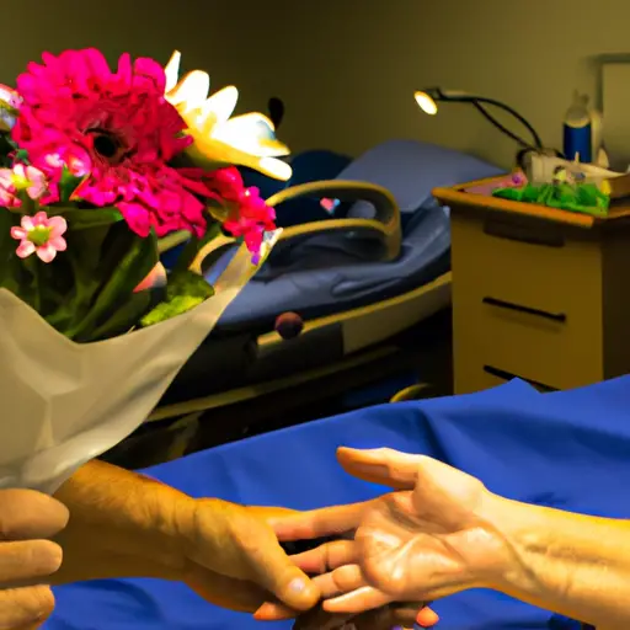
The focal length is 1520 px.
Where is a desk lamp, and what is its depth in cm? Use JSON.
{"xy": [479, 103], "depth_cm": 454.2}
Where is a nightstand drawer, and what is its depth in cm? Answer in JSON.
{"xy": [527, 265], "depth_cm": 391.7}
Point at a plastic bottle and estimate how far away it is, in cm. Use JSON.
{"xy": [578, 129], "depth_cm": 405.4}
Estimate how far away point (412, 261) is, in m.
4.221
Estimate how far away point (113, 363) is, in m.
2.173
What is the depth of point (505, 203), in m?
3.900
